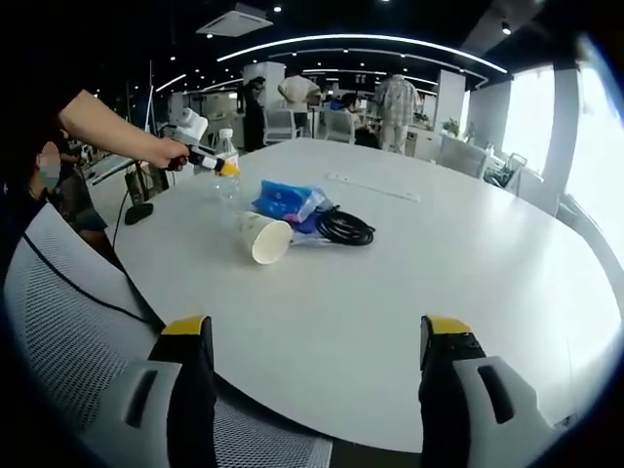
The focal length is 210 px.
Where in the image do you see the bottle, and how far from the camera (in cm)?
(229,189), 48.5 cm

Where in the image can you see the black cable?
(343, 227)

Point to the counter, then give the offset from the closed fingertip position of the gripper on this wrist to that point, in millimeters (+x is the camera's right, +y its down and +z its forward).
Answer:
(439, 283), offset (194, 31, 163)

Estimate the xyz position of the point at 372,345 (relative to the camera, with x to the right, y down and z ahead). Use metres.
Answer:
(0.069, 0.136, 0.212)

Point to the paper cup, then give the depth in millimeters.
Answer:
(262, 237), 299 millimeters

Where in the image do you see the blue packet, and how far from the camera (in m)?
[285,201], 0.429 m

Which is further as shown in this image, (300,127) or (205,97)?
(205,97)

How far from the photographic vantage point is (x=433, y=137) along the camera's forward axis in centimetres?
236.8

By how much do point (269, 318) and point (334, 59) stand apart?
6332 mm

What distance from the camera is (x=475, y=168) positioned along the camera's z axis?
4.253 feet

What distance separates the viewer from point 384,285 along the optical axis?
293 mm

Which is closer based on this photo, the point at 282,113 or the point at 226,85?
the point at 282,113

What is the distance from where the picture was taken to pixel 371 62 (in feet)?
13.374

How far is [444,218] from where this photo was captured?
0.464m

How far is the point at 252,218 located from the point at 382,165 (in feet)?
2.170

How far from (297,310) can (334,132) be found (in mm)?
2742

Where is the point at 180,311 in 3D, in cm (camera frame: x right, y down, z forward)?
(-18.8, 11.3, 23.0)

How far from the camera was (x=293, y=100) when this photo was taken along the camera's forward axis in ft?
8.600

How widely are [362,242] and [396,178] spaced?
0.434 m

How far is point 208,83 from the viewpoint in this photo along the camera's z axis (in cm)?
428.4

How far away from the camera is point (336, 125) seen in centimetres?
248.8

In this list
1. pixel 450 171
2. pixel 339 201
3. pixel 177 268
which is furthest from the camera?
pixel 450 171
